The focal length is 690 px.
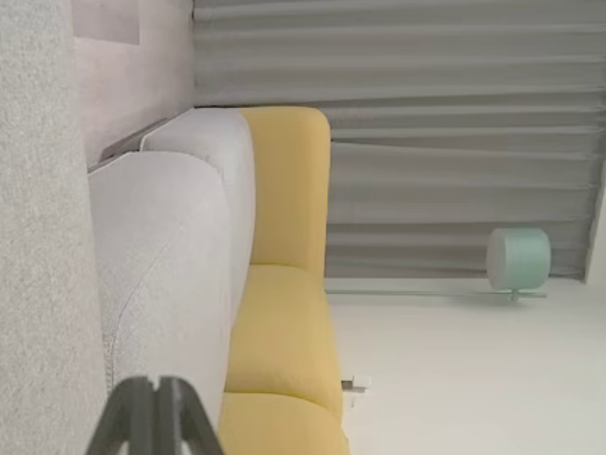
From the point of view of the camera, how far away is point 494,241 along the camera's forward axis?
3.462 m

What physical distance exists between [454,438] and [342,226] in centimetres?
181.0

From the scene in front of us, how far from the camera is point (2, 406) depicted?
22.8 centimetres

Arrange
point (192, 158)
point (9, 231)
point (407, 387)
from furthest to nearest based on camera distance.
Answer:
point (407, 387) → point (192, 158) → point (9, 231)

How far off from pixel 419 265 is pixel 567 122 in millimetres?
961

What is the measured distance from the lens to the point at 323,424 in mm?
1648

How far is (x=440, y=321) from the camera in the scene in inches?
129.46

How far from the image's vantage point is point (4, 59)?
253 mm

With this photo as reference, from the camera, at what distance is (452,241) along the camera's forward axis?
12.798 feet

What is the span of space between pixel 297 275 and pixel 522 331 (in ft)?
3.510

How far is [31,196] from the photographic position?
271mm

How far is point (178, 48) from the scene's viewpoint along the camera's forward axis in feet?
10.075

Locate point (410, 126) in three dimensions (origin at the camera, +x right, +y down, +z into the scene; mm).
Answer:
(514, -491, 3763)

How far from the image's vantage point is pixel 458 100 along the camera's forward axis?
374.3cm

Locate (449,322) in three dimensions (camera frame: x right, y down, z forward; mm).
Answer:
(645, 434, 3255)

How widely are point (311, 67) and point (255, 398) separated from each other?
90.83 inches

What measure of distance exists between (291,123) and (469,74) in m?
1.212

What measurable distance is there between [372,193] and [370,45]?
2.389 ft

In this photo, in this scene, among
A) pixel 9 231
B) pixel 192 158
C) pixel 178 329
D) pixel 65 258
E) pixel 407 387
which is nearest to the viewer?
pixel 9 231

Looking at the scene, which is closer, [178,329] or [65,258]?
[65,258]

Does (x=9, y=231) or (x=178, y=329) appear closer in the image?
(x=9, y=231)

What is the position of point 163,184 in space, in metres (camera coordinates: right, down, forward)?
(-0.244, -0.079, 1.207)
